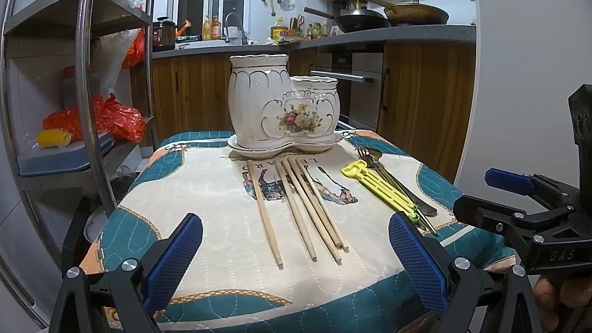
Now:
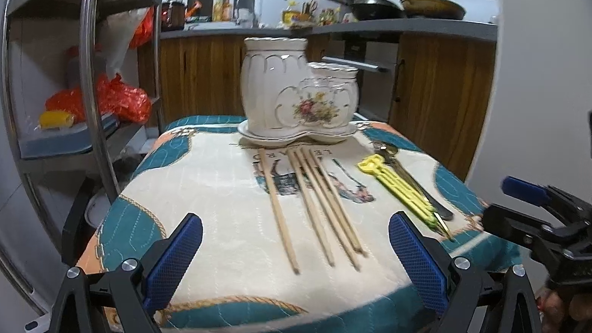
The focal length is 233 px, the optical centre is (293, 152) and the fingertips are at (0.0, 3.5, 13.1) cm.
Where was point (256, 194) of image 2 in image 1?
[244, 201]
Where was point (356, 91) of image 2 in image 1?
[338, 101]
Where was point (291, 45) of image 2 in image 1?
[274, 60]
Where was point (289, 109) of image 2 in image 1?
[274, 121]
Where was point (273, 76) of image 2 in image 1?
[258, 91]
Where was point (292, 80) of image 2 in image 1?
[275, 93]
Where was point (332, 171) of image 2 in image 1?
[316, 177]
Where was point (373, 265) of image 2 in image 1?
[353, 259]
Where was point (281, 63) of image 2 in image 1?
[264, 78]
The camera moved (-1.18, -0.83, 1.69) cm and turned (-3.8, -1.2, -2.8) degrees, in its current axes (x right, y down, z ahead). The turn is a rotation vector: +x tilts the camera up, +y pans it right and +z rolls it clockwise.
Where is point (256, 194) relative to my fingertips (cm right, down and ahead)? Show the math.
Same point in image 1: (244, 201)
Lens distortion: small
Corrected for the turn = (244, 201) rotated by (3.8, 1.2, 2.8) degrees = (248, 183)
Parallax in y = 183 − 194 = -11 px
Pixels from centre = 183 − 152 = 31 px
Depth = (focal length × move down − pixels from centre × move ahead) / parallax = (233 × (-0.83) − 31 × 1.69) / (-11) = (-193.39 − 52.39) / (-11) = -245.78 / (-11) = 22.3 cm
Right of the camera = (x − centre x) × depth / focal length = (256 − 293) × 22.3 / 233 = -3.5 cm
Down from the camera = (y − centre y) × depth / focal length = (194 − 152) × 22.3 / 233 = 4.0 cm
Offset = (right, down, depth) − fingertips = (-3.5, 4.0, 22.3) − (0.0, 3.5, 13.1) = (-3.5, 0.5, 9.2) cm
Between the fingers? no
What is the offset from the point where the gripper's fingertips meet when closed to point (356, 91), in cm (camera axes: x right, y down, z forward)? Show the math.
Same point in image 1: (338, 101)
Lens distortion: small
Corrected for the turn = (338, 101) rotated by (3.8, 1.2, 2.8) degrees = (347, 87)
Parallax in x = 347 − 356 = -9 px, too small to triangulate
Estimated depth ≈ 33.0 cm
Right of the camera ≈ 9.4 cm
Down from the camera ≈ -9.0 cm
Offset = (right, down, depth) − fingertips = (9.4, -9.0, 33.0) − (0.0, 3.5, 13.1) = (9.4, -12.5, 19.9) cm
Between the fingers? no
